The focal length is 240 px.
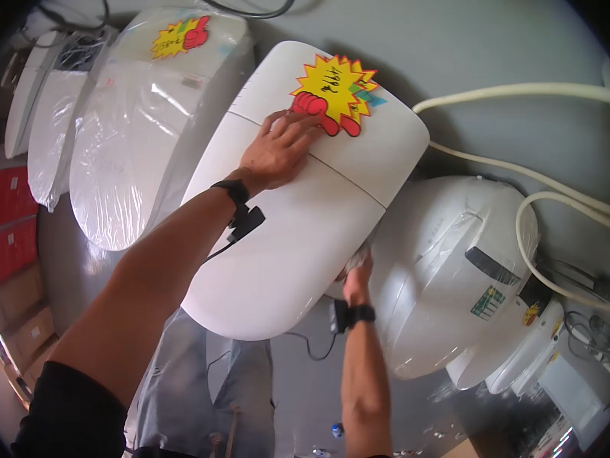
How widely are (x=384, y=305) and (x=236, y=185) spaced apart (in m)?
0.555

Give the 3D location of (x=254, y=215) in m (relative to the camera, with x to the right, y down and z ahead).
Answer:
(-0.083, -0.022, 0.384)

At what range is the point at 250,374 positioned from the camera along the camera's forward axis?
1.927 feet

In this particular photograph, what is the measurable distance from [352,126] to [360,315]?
1.178 ft

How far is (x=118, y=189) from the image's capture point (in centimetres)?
45.9

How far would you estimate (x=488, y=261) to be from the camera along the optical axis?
447mm

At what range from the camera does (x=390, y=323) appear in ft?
1.961

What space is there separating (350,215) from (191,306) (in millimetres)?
429

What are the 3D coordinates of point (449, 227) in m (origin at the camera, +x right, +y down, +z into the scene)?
(0.345, -0.009, 0.487)

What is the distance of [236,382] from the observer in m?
0.561

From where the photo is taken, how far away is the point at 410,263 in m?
0.585

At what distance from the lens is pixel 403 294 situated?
57.4 centimetres

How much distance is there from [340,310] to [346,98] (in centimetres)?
40.6

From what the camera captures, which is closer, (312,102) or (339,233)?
(312,102)

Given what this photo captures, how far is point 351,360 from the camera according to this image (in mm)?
381

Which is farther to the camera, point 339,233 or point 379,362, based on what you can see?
point 339,233

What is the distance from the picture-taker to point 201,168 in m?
0.441

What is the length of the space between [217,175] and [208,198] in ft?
0.556

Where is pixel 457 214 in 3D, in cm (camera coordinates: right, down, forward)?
(36.2, -4.0, 47.3)

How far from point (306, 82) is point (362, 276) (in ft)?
1.343
